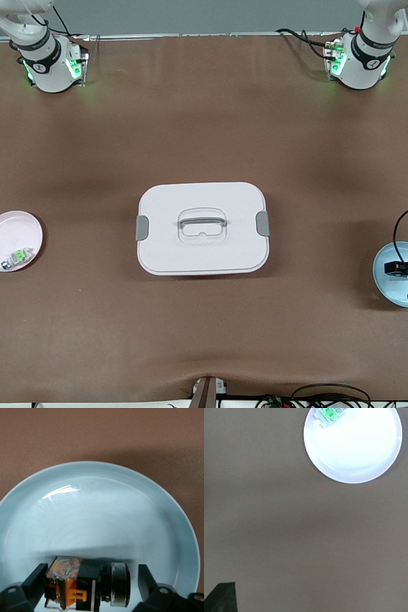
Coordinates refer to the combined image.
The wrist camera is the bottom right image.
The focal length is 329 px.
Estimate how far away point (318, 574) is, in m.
0.675
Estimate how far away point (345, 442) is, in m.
0.633
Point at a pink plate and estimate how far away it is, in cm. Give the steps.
Position in the image: (362, 446)
Edges: (303, 434), (402, 434)
Size in the image = 402 - 303 = 99 px
Physical size: about 18.7 cm
Distance = focal length * physical size / size in the image = 329 * 18.7 / 99 = 62.1 cm
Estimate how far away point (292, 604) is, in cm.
68.6
